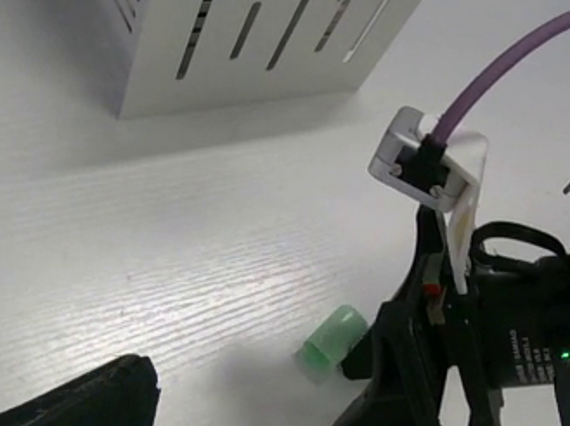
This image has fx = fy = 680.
end effector lateral offset to the green cap at pixel x=328, y=345: Left 1.0 inches
camera-to-green cap at pixel x=328, y=345 distance: 16.0 inches
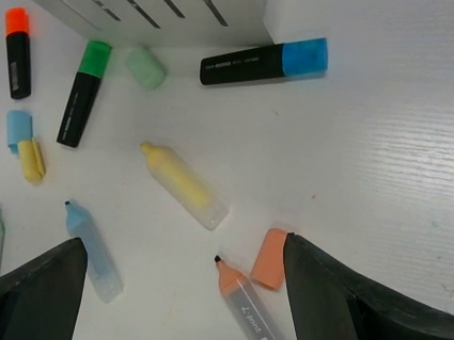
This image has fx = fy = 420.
end effector lateral offset to the green-capped marker at pixel x=95, y=58: Left 3.7 inches
camera-to-green-capped marker at pixel x=95, y=58 distance: 16.1 inches
